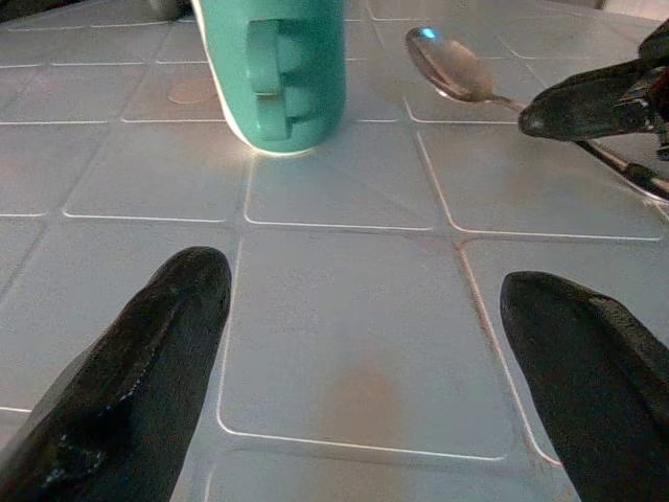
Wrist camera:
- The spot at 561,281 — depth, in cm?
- That's 8.8 cm.
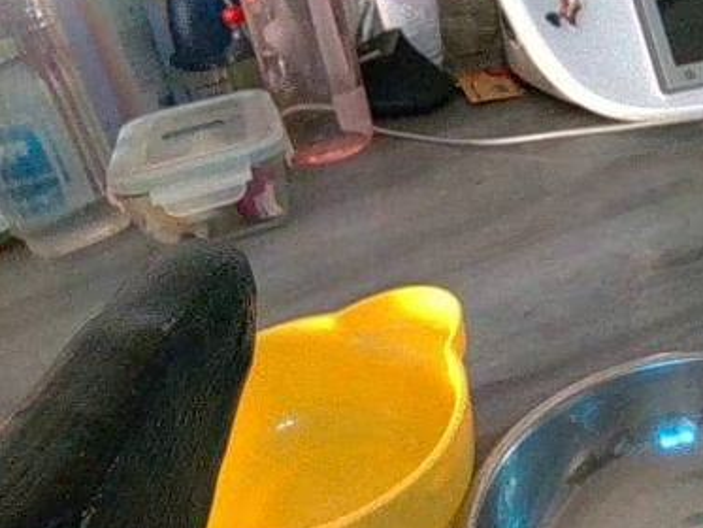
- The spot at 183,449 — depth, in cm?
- That's 7.8 cm.
